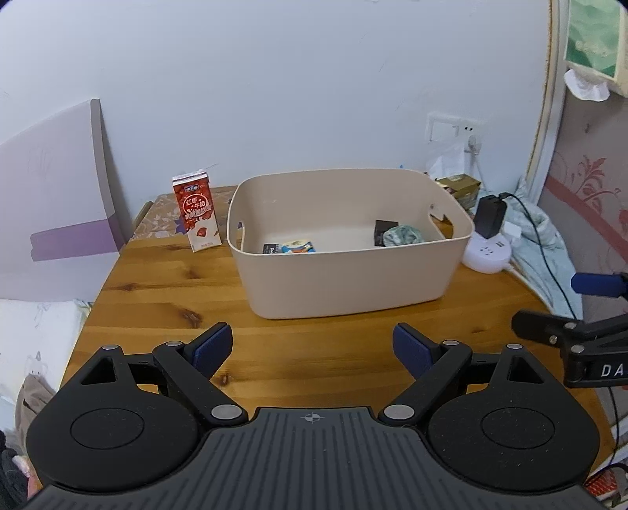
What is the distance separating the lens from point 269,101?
54.6 centimetres

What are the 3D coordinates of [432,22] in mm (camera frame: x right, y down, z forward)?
(260, -514, 442)

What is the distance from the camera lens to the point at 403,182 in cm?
44.3

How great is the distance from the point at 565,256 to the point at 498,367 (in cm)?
75.9

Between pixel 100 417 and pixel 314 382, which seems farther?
pixel 314 382

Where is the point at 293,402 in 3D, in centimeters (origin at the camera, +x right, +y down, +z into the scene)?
(-2.0, 14.6, 27.1)

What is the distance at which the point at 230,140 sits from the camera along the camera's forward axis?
59.0cm

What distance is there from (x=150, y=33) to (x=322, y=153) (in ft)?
1.600

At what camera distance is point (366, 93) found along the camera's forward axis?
55.0cm

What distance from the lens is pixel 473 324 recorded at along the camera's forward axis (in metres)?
0.339

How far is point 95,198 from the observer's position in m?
0.527

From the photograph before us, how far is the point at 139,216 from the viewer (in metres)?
0.562

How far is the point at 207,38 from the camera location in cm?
43.9

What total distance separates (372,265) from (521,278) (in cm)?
28.5

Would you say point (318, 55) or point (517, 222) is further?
point (517, 222)

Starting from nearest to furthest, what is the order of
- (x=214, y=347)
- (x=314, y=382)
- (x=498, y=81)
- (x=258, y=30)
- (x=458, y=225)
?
1. (x=214, y=347)
2. (x=314, y=382)
3. (x=458, y=225)
4. (x=258, y=30)
5. (x=498, y=81)

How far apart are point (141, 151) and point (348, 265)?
58.3 cm

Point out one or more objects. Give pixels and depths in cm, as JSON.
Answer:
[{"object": "table", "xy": [165, 298], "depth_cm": 38.2}]
